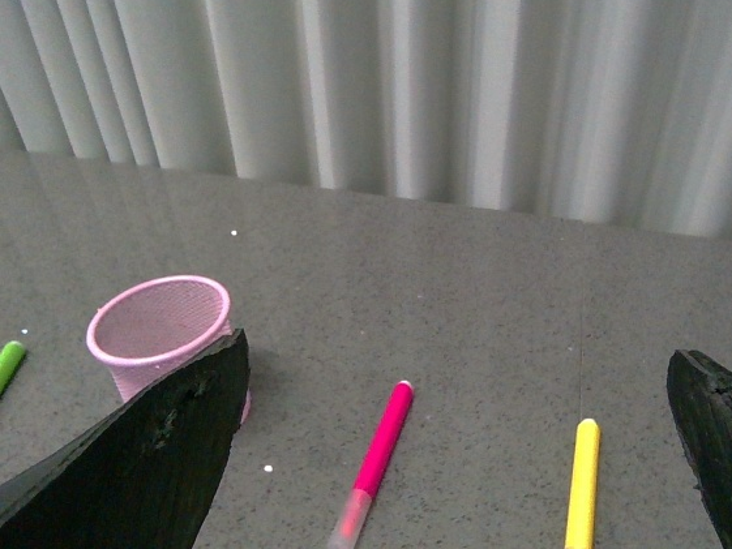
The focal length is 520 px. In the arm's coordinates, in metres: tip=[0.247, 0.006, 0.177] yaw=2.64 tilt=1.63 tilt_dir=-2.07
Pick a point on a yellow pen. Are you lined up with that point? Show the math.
Yellow pen: at (582, 483)
Spot straight below the gripper: below the image
Offset right in the image ≈ 0.090 m
Offset up in the image ≈ 0.150 m
Image right, in the arm's axes = (cos(yaw), sin(yaw)) = (cos(2.64), sin(2.64)) = (-0.877, 0.481)
Image up, in the arm's axes = (-sin(yaw), cos(yaw)) = (-0.481, -0.877)
Move = offset right · image right + offset up · image up = 0.090 · (-0.877, 0.481) + 0.150 · (-0.481, -0.877) = (-0.151, -0.088) m
New position = tip + move = (0.247, 0.006) + (-0.151, -0.088) = (0.096, -0.082) m
Length of the move = √((-0.151)² + (-0.088)²) = 0.175 m
Lined up (within 0.02 m)? 0.175 ≥ 0.02, so no
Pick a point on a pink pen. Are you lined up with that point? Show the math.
Pink pen: at (377, 451)
Spot straight below the gripper: below the image
Offset right in the image ≈ -0.044 m
Offset up in the image ≈ 0.173 m
Image right, in the arm's axes = (cos(yaw), sin(yaw)) = (cos(2.64), sin(2.64)) = (-0.877, 0.481)
Image up, in the arm's axes = (-sin(yaw), cos(yaw)) = (-0.481, -0.877)
Move = offset right · image right + offset up · image up = -0.044 · (-0.877, 0.481) + 0.173 · (-0.481, -0.877) = (-0.045, -0.173) m
New position = tip + move = (0.247, 0.006) + (-0.045, -0.173) = (0.202, -0.167) m
Length of the move = √((-0.045)² + (-0.173)²) = 0.179 m
Lined up (within 0.02 m)? 0.179 ≥ 0.02, so no
